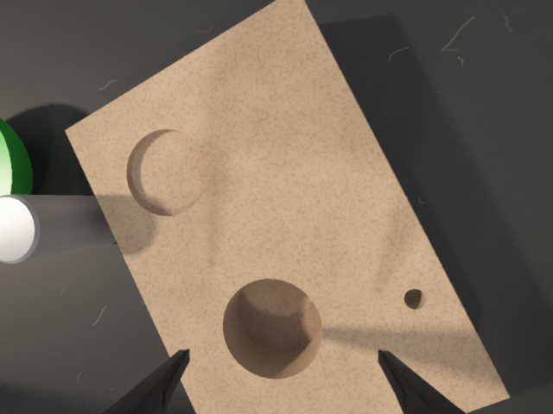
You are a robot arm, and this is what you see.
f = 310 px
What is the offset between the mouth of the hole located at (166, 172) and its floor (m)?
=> ~0.004m
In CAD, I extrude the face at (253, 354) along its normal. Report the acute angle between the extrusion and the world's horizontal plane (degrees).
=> ~0 deg
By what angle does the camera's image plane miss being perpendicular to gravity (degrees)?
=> ~9 deg
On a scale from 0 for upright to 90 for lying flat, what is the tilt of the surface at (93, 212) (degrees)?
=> ~0 deg
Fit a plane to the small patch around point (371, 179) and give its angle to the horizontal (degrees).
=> ~0 deg
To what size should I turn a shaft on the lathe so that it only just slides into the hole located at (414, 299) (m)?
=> ~0.009m
